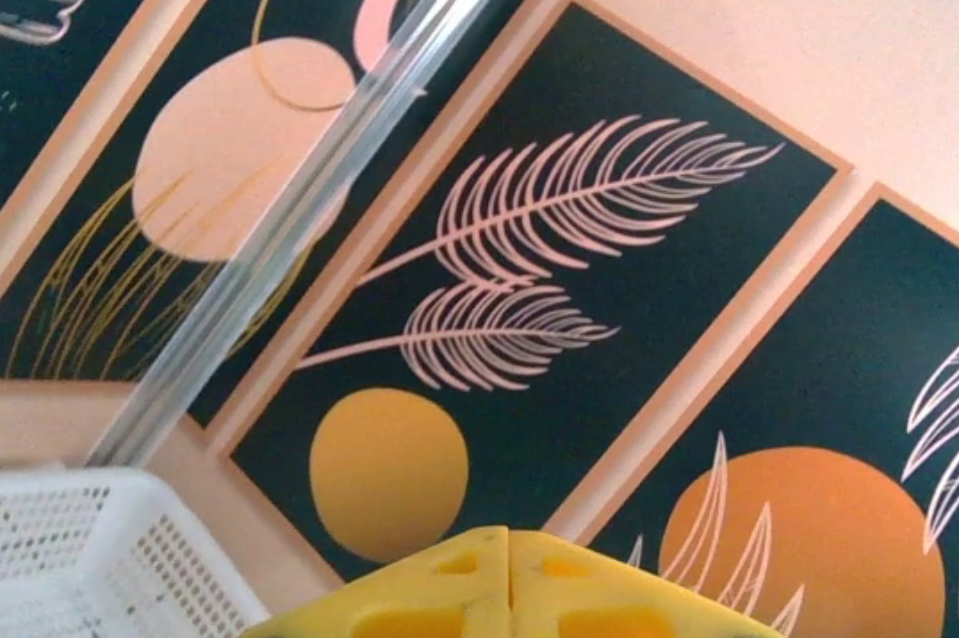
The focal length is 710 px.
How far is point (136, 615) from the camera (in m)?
0.626
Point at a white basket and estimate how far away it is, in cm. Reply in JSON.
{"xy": [31, 590], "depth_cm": 59.2}
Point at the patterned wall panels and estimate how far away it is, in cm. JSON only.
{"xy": [512, 323], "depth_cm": 69.7}
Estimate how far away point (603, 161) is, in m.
0.683
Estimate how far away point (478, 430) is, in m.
0.698
